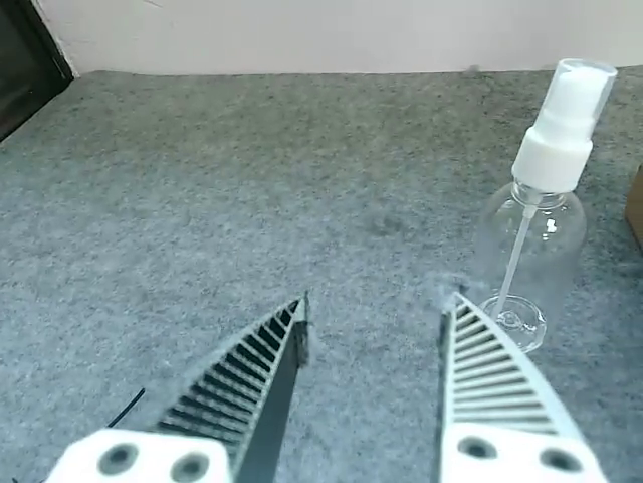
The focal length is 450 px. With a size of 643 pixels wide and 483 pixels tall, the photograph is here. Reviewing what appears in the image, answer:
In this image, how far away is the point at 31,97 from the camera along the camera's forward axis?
53.2 centimetres

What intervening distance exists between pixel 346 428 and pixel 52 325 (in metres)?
0.207

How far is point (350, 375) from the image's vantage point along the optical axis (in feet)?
0.794

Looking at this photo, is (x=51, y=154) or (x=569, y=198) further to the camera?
(x=51, y=154)

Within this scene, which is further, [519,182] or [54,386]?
[54,386]

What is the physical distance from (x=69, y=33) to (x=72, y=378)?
42.9 cm

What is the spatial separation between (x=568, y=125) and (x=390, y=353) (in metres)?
0.145

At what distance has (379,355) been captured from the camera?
0.247 m

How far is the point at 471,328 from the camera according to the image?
0.107 metres

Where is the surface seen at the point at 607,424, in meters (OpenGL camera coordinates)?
(0.130, -0.083, -0.206)

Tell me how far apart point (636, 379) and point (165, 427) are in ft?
0.737

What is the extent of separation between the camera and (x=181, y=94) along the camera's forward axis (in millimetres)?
484

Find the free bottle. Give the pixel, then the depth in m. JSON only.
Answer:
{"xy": [527, 253], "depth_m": 0.183}

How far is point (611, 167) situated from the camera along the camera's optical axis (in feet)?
1.021

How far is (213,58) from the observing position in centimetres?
49.3

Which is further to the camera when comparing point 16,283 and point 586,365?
point 16,283

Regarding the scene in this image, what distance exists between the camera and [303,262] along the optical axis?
0.985 ft

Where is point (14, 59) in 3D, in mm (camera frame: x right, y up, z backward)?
(-343, 202, -507)
